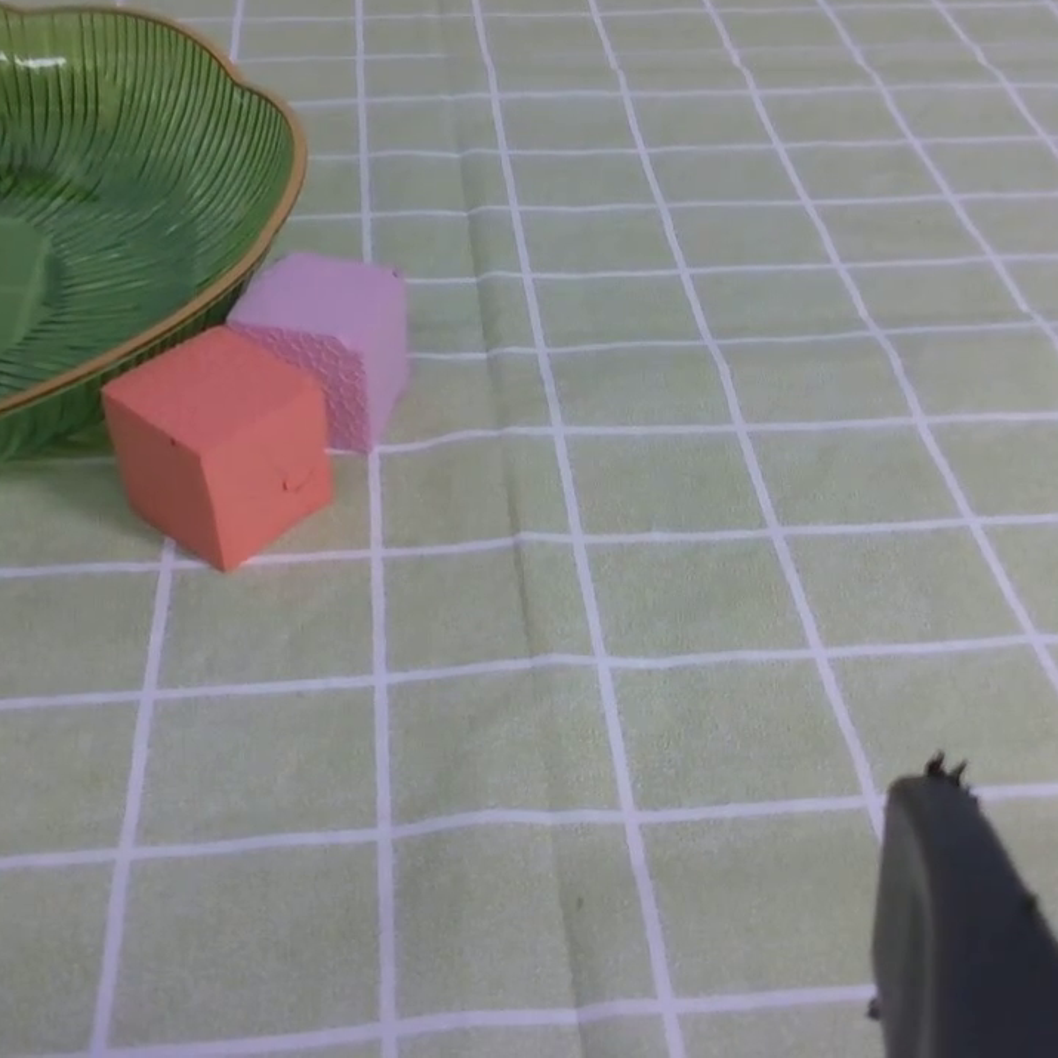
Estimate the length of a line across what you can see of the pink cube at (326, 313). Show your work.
True span ≈ 4.9 cm
Endpoints: (279, 259), (399, 398)
Apparent span = √((399 - 279)² + (398 - 259)²) = 184 px
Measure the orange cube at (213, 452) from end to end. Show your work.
True span ≈ 5.7 cm
Endpoints: (127, 498), (323, 395)
Apparent span = √((323 - 127)² + (498 - 395)²) = 221 px
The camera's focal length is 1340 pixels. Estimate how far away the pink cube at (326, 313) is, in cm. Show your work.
Distance = focal length · true span / apparent span = 1340 · 4.9 / 184 = 35.7 cm
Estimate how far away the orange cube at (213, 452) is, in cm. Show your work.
Distance = focal length · true span / apparent span = 1340 · 5.7 / 221 = 34.6 cm
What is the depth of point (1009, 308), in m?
0.430
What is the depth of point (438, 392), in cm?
38.8
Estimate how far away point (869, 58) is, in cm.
57.0
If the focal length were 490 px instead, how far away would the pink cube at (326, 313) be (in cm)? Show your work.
Distance = focal length · true span / apparent span = 490 · 4.9 / 184 = 13.0 cm
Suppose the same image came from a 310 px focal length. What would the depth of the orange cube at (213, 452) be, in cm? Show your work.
Distance = focal length · true span / apparent span = 310 · 5.7 / 221 = 8.0 cm
